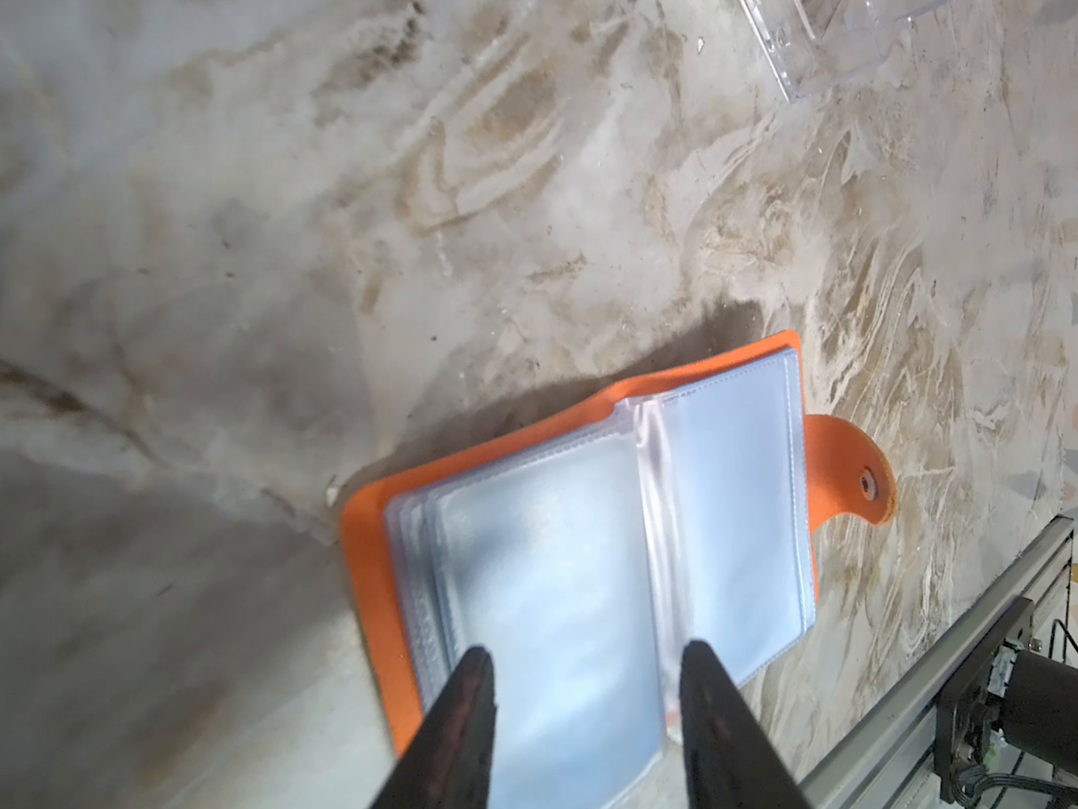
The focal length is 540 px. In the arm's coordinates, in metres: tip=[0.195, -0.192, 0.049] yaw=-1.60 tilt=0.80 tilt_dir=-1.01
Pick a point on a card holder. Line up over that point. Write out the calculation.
Card holder: pixel (594, 558)
Going straight down, the gripper lands at: (503, 627)
Offset right in the picture ≈ 0.023 m
Offset up in the picture ≈ 0.009 m
Picture right, in the arm's axes = (cos(yaw), sin(yaw)) = (cos(-1.60), sin(-1.60)) = (-0.029, -1.000)
Picture up, in the arm's axes = (-sin(yaw), cos(yaw)) = (1.000, -0.029)
Move = offset right × picture right + offset up × picture up = 0.023 × (-0.029, -1.000) + 0.009 × (1.000, -0.029) = (0.008, -0.023) m
New position = tip + move = (0.195, -0.192) + (0.008, -0.023) = (0.203, -0.215) m
Length of the move = √(0.008² + (-0.023)²) = 0.024 m
Lined up already (within 0.02 m)? 0.024 ≥ 0.02, so no
